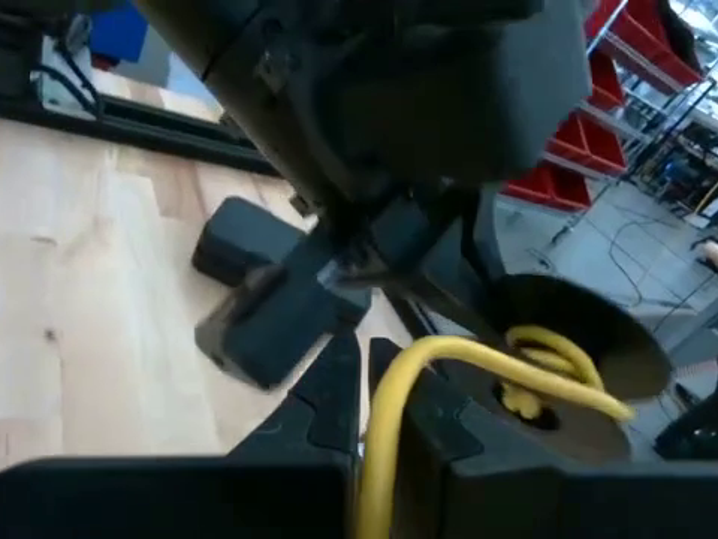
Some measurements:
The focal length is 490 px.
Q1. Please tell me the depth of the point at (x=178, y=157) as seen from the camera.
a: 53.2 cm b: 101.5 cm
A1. a

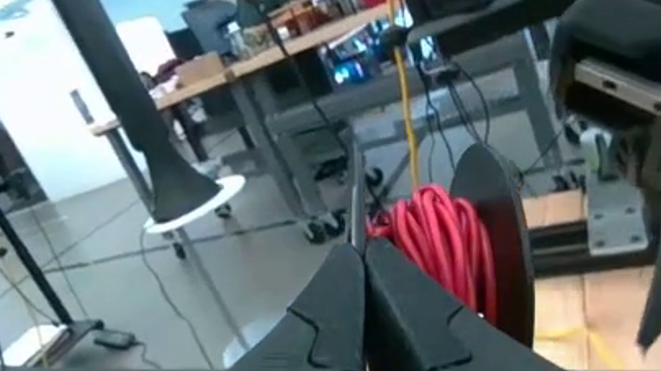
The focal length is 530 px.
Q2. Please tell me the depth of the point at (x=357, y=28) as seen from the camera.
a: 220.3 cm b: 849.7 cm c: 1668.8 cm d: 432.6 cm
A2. a

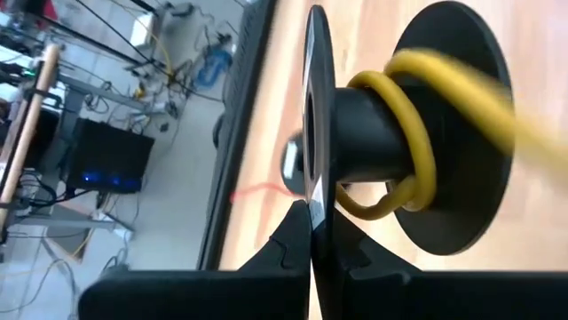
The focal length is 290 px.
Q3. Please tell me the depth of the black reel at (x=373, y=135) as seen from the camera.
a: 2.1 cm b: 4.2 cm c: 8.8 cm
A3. c

